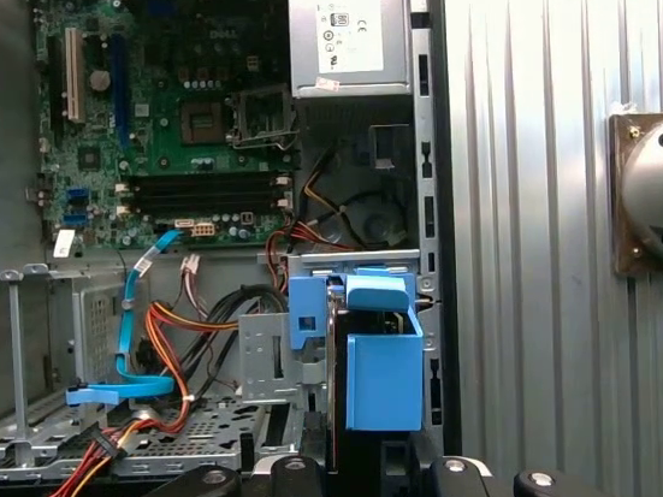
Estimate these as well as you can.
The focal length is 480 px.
How far does pixel x=578, y=96 sit from pixel x=135, y=358? Give it in metres. Roughly is fine.
Answer:
Around 0.49m
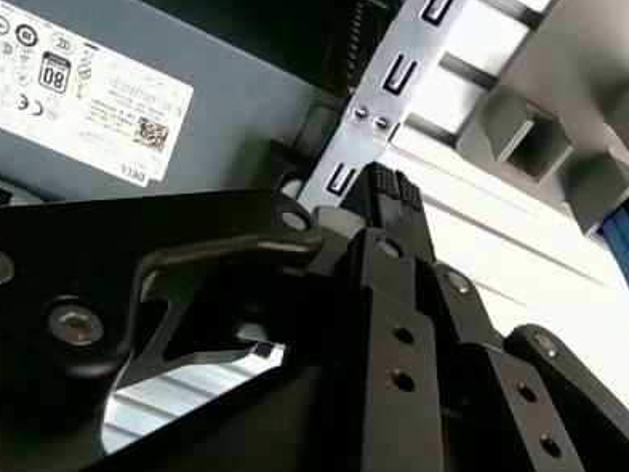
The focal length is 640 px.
How far does pixel x=524, y=50 sit from pixel x=120, y=141? Give it in metres. Roughly is fine.
Answer:
Around 0.22m
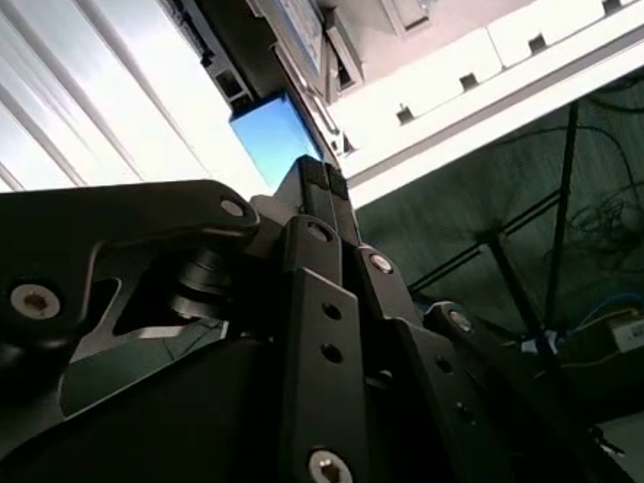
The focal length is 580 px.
How far does pixel x=242, y=329 sit from pixel x=0, y=225? Give it in metres. Roughly is fine.
Answer:
Around 0.05m
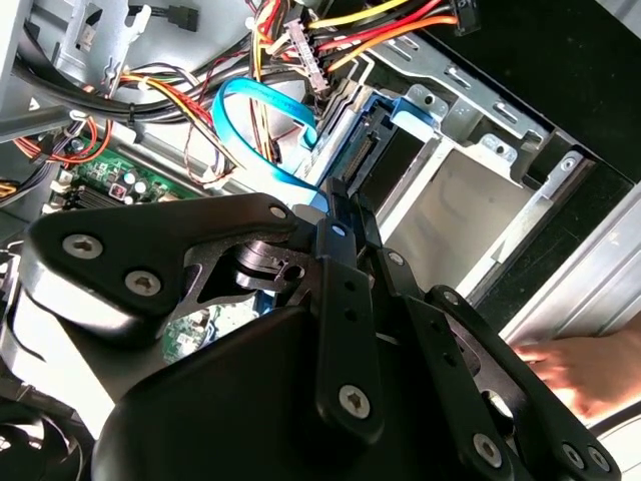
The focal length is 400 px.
How far does pixel x=579, y=55 sit from pixel x=575, y=223? Give it in metres. Roughly is fine.
Answer:
Around 0.06m
